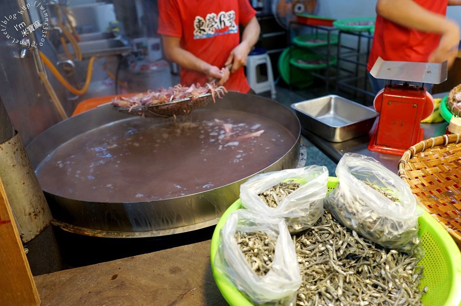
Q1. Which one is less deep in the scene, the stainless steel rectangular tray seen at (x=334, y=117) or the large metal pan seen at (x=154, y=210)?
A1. large metal pan

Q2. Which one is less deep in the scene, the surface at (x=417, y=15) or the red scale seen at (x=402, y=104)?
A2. red scale seen at (x=402, y=104)

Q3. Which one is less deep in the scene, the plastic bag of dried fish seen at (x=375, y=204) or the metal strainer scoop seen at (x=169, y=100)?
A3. plastic bag of dried fish

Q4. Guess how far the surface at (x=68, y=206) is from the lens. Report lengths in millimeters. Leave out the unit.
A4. 1282

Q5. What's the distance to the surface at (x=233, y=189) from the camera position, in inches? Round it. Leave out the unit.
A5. 50

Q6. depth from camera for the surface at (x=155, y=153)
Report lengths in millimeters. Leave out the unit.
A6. 1646

